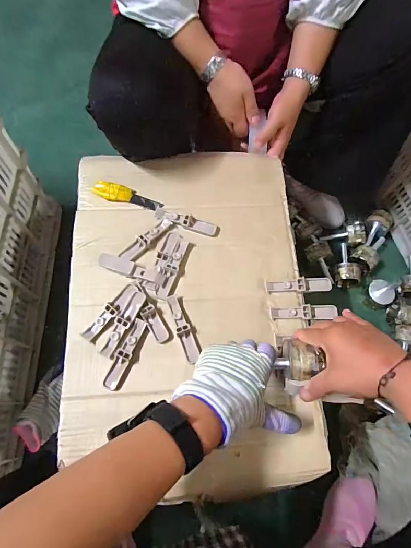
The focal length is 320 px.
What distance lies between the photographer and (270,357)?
380mm

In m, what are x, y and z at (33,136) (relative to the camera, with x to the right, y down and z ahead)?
(-0.730, -0.581, 1.395)

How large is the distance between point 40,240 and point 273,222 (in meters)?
0.537

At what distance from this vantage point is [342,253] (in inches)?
30.73

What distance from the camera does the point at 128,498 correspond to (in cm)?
21.4

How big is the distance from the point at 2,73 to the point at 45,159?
0.323m

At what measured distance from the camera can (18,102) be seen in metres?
1.320

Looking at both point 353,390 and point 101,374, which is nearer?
point 353,390

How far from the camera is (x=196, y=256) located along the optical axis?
49.1 cm

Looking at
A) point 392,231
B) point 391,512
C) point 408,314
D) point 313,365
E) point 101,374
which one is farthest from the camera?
point 392,231

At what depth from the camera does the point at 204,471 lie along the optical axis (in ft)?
1.209

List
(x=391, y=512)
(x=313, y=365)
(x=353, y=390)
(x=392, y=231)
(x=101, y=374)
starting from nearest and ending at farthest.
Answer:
(x=353, y=390), (x=313, y=365), (x=101, y=374), (x=391, y=512), (x=392, y=231)

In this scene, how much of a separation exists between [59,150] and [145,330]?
128.5 centimetres

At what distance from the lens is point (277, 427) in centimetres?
36.5

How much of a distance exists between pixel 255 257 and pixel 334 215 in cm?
42.9

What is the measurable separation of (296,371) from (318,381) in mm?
31

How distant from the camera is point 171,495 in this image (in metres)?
0.370

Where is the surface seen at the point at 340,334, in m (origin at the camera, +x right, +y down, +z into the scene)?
(0.145, 0.065, 0.333)

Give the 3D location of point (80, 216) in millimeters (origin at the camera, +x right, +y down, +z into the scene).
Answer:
(-195, -88, 503)

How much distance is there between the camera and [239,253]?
496 millimetres

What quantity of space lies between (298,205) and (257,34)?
35.1 centimetres

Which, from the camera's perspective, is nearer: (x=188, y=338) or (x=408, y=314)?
(x=188, y=338)

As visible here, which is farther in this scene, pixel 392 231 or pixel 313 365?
pixel 392 231
